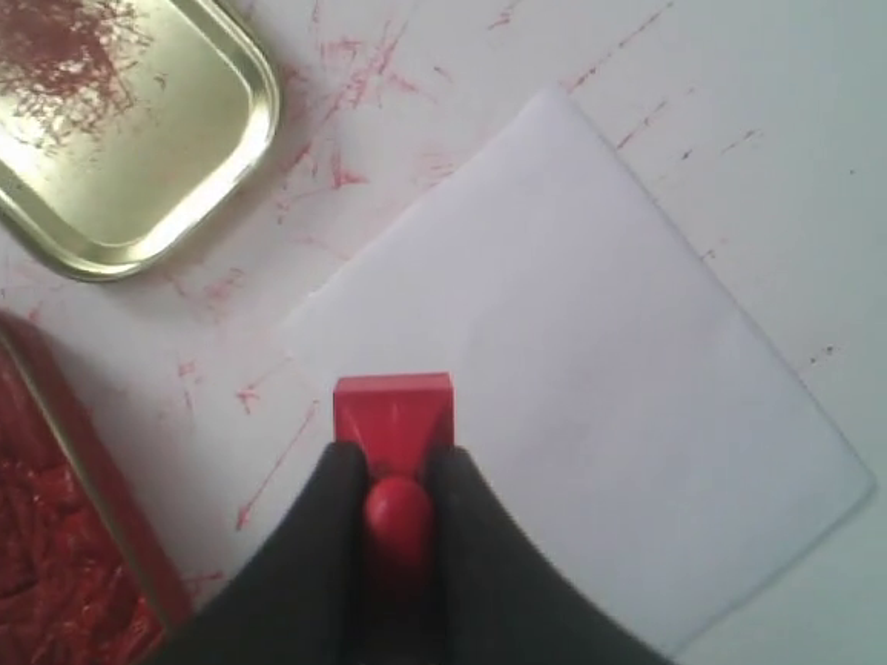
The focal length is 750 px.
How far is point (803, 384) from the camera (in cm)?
22.3
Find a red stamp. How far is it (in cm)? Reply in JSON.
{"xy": [393, 420], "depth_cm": 11.7}
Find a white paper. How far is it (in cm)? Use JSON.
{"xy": [596, 416], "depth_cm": 22.1}
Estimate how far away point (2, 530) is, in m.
0.214
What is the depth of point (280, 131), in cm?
22.2
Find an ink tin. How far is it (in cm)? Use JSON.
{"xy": [13, 570], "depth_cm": 21.5}
